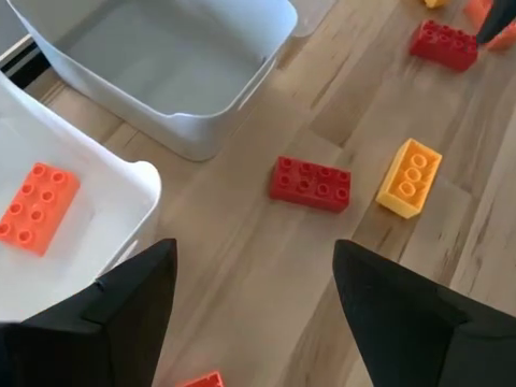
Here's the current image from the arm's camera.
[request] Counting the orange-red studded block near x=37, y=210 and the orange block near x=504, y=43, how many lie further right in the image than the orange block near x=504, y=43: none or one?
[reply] none
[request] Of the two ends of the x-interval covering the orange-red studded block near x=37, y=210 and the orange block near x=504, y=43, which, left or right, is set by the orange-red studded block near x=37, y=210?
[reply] left
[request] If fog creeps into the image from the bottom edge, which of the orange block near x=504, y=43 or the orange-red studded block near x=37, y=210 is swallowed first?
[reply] the orange-red studded block
